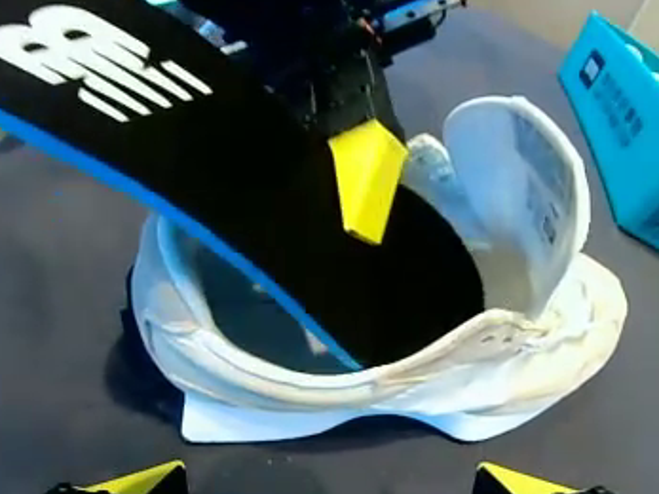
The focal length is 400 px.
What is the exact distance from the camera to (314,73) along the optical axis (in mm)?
166

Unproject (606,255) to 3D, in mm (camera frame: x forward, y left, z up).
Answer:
(311, -258, 5)

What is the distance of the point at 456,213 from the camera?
6.71 inches

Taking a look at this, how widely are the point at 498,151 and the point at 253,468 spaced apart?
0.601 feet

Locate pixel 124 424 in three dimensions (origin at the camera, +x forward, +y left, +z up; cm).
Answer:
(17.9, 11.2, -9.1)

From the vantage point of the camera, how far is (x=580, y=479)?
0.188 meters

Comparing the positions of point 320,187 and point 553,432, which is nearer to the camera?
point 320,187

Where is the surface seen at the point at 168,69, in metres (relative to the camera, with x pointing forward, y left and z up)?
(0.085, 0.038, 0.045)

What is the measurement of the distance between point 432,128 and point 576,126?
25.1cm

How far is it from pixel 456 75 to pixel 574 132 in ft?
0.552

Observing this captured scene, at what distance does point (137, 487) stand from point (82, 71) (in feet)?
0.310

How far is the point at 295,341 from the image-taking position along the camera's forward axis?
150 millimetres

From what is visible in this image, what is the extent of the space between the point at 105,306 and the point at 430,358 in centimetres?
19.6

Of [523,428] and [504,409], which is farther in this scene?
[523,428]

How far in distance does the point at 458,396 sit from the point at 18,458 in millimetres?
244

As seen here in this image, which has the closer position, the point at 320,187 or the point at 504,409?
the point at 320,187

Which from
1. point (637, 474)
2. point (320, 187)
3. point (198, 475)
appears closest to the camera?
point (320, 187)

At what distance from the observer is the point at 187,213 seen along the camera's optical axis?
0.083 m

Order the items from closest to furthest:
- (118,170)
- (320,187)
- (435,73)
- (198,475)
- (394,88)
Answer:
1. (118,170)
2. (320,187)
3. (198,475)
4. (394,88)
5. (435,73)

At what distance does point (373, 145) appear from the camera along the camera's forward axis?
13.4cm

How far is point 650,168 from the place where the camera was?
30.2cm

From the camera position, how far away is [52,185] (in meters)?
0.273

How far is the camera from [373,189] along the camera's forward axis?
134mm
